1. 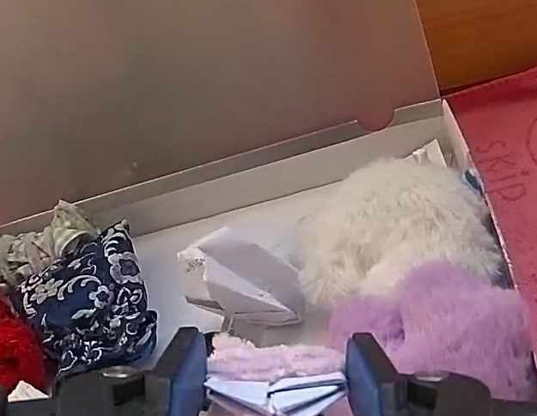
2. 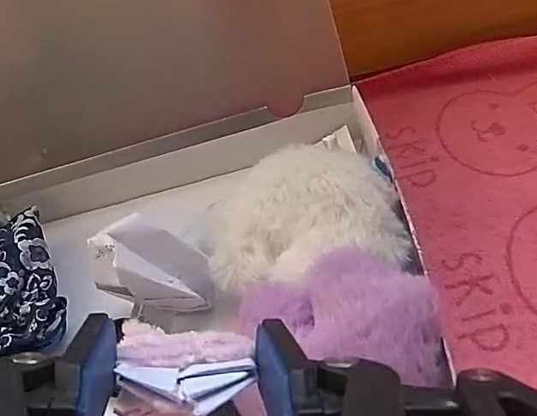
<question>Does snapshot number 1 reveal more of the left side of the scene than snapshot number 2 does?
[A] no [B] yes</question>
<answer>[B]</answer>
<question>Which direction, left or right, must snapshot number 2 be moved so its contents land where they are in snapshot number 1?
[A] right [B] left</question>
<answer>[A]</answer>
